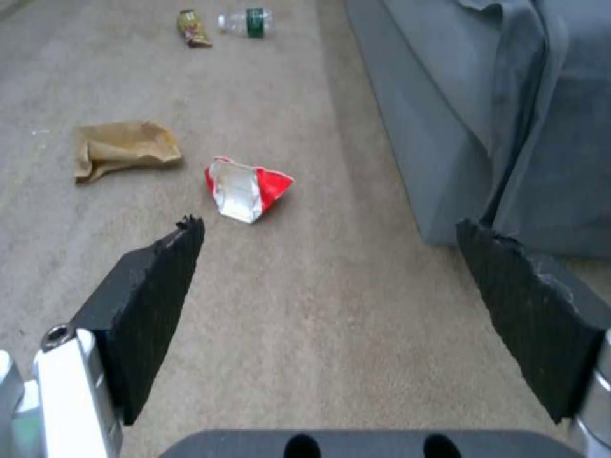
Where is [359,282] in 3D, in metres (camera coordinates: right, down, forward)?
(0.083, 0.061, 0.486)

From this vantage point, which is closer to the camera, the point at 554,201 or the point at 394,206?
the point at 554,201

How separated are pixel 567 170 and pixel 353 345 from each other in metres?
0.31

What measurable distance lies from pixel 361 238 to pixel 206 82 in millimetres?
536

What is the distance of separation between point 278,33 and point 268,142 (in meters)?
0.52

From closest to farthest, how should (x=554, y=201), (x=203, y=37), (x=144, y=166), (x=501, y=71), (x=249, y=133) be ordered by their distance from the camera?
(x=501, y=71), (x=554, y=201), (x=144, y=166), (x=249, y=133), (x=203, y=37)

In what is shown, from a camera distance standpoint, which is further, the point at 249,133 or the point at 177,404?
the point at 249,133

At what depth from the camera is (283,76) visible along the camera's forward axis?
2.834ft

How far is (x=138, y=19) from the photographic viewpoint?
995 mm

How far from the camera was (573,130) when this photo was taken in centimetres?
34.6

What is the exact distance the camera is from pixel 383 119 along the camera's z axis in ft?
2.55

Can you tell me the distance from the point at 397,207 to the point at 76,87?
30.04 inches

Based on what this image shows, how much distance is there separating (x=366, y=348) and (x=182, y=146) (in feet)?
1.55

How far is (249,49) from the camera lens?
0.95m

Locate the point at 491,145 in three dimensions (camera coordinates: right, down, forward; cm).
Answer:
(23.4, -8.1, 38.9)

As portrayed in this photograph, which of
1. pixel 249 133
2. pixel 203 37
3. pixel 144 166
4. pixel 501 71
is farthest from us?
pixel 203 37

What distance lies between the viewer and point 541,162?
0.37 meters

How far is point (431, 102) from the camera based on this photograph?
1.698 ft

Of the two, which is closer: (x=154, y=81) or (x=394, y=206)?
(x=394, y=206)

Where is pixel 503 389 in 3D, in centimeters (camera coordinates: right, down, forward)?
(26.2, 15.9, 40.9)

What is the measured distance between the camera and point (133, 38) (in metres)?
0.91

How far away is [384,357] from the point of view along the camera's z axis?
1.368 feet

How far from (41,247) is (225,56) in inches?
24.54
